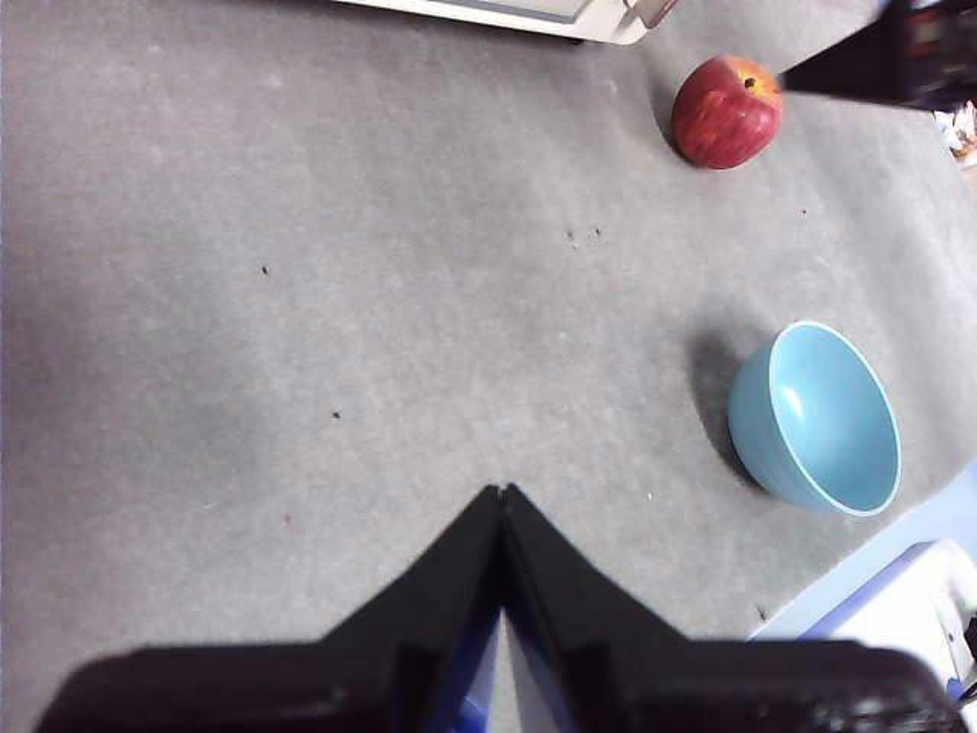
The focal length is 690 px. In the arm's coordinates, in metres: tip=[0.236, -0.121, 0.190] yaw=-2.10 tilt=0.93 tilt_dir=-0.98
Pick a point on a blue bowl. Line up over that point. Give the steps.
Blue bowl: pixel (812, 420)
Going straight down, the gripper lands at: (264, 628)
Gap right in the picture ≈ 0.348 m
Gap up in the picture ≈ 0.147 m
Picture right, in the arm's axes = (cos(yaw), sin(yaw)) = (cos(-2.10), sin(-2.10)) = (-0.505, -0.863)
Picture up, in the arm's axes = (-sin(yaw), cos(yaw)) = (0.863, -0.505)
Move = gap right · picture right + gap up · picture up = 0.348 · (-0.505, -0.863) + 0.147 · (0.863, -0.505) = (-0.049, -0.375) m
Goal = tip + move = (0.236, -0.121) + (-0.049, -0.375) = (0.187, -0.496) m
Distance to move = √((-0.049)² + (-0.375)²) = 0.378 m
Lined up before moving (within 0.02 m)? 0.378 ≥ 0.02, so no
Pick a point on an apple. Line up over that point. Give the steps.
Apple: pixel (727, 110)
Going straight down, the gripper lands at: (264, 628)
Gap right in the picture ≈ 0.253 m
Gap up in the picture ≈ 0.340 m
Picture right, in the arm's axes = (cos(yaw), sin(yaw)) = (cos(-2.10), sin(-2.10)) = (-0.505, -0.863)
Picture up, in the arm's axes = (-sin(yaw), cos(yaw)) = (0.863, -0.505)
Move = gap right · picture right + gap up · picture up = 0.253 · (-0.505, -0.863) + 0.340 · (0.863, -0.505) = (0.166, -0.390) m
Goal = tip + move = (0.236, -0.121) + (0.166, -0.390) = (0.402, -0.511) m
Distance to move = √(0.166² + (-0.390)²) = 0.424 m
Lined up before moving (within 0.02 m)? 0.424 ≥ 0.02, so no
